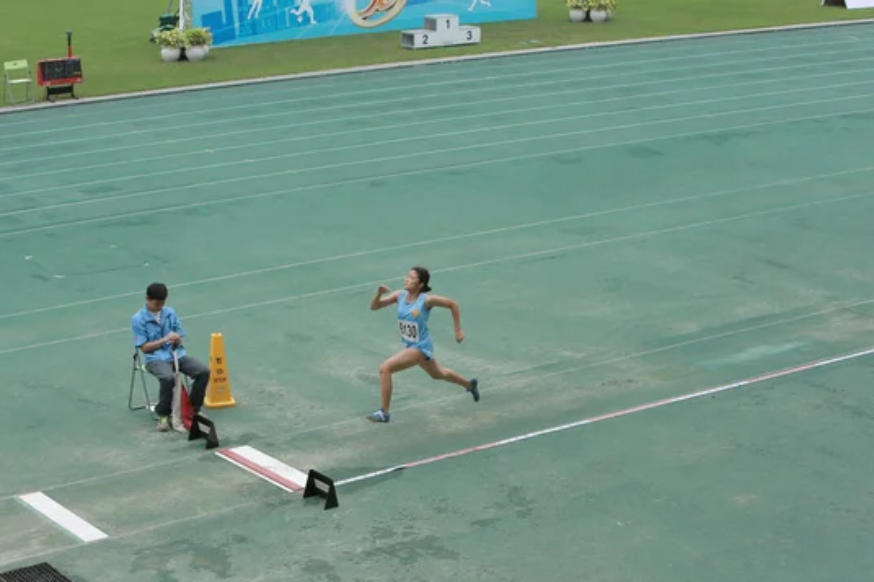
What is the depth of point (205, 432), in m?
14.117
